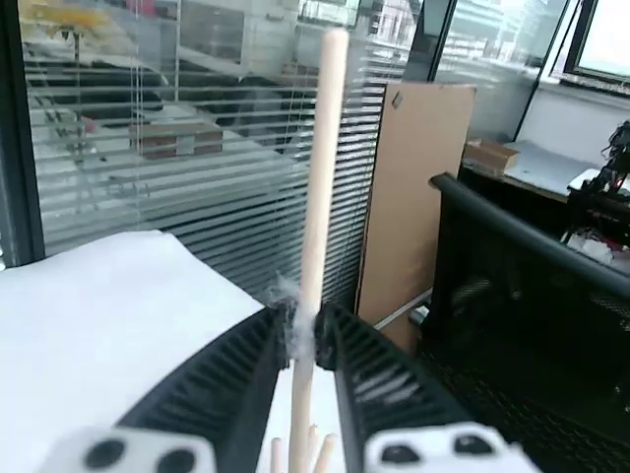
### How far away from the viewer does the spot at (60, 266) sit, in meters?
Depth: 0.581 meters.

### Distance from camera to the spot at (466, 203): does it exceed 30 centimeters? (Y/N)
Y

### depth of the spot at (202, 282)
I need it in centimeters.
Depth: 61.2 centimeters.

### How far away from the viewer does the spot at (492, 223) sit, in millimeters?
Its depth is about 499 millimeters.

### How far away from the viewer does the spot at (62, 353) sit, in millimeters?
About 469 millimeters from the camera.

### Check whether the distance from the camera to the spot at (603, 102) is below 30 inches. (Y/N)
N

